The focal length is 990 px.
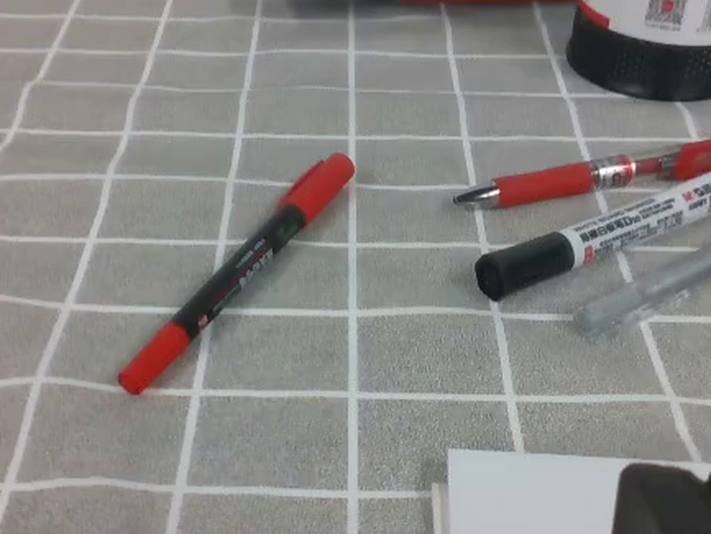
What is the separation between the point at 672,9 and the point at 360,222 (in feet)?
0.55

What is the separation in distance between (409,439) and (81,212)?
166 millimetres

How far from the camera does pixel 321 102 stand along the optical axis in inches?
17.86

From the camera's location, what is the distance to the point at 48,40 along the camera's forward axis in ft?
1.64

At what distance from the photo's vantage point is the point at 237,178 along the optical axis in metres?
0.40

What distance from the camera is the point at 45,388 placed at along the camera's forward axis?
0.31 meters

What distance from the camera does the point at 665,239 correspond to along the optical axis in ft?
1.23

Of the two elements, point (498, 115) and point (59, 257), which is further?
point (498, 115)

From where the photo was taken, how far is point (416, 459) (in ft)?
0.94

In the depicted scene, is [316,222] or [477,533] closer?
[477,533]

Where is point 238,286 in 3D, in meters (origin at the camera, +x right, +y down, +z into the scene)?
(-0.040, 0.007, 0.339)

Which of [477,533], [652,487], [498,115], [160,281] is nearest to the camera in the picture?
[652,487]

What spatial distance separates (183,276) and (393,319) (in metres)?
0.08

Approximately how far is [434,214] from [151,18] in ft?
0.72

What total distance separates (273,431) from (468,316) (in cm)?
8.3

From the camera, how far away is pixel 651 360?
1.059ft

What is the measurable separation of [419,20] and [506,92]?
0.270ft

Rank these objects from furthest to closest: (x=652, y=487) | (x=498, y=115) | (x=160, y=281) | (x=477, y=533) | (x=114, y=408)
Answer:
(x=498, y=115) → (x=160, y=281) → (x=114, y=408) → (x=477, y=533) → (x=652, y=487)

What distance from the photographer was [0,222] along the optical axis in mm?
375

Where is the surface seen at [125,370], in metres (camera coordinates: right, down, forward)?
(-0.071, 0.032, 0.303)

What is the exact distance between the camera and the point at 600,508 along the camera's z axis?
0.27 m

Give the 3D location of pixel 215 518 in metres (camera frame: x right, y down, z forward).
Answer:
(-0.038, 0.069, 0.268)

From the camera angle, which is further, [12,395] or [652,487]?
[12,395]
